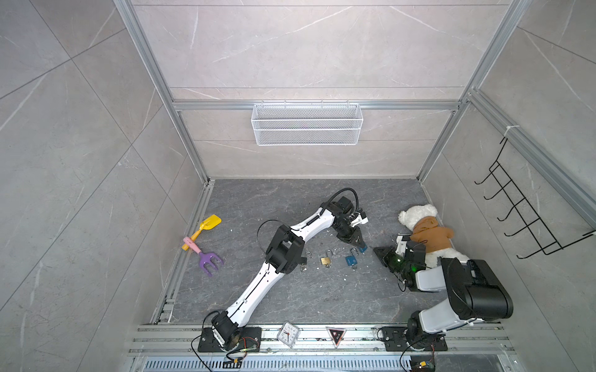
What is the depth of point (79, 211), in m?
0.57
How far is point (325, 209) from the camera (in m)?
0.80
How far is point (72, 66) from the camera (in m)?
0.55
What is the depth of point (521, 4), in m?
0.69
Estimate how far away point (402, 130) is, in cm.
104.6
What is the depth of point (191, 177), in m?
1.15
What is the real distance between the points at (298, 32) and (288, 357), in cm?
106.1
